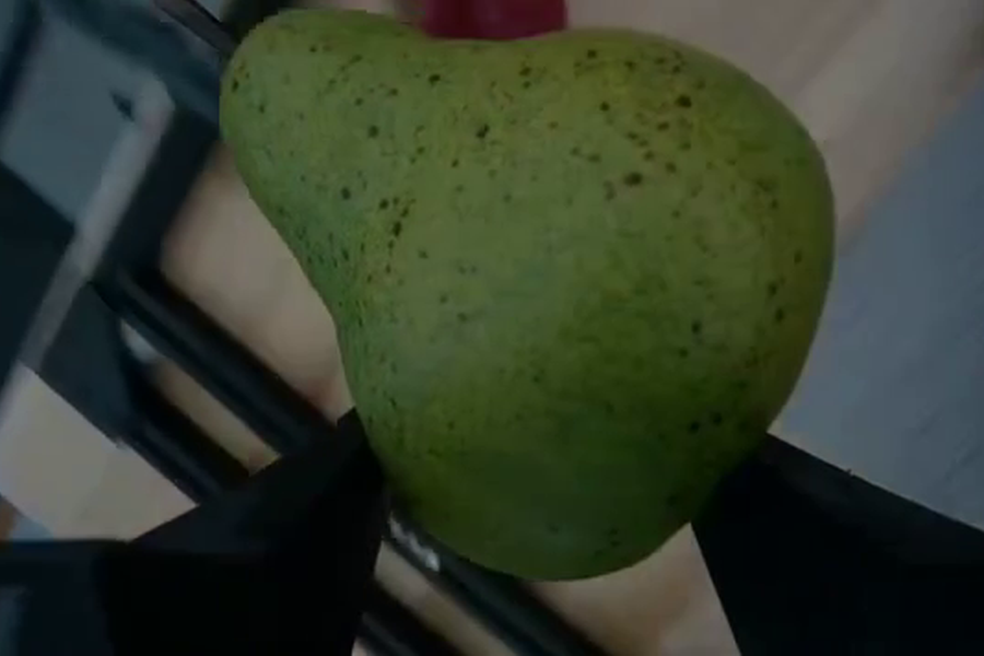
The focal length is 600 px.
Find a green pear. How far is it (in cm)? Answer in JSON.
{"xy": [538, 269], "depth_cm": 6.8}
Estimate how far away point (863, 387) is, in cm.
22.7
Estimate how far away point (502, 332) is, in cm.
7.0
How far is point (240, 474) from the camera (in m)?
0.297
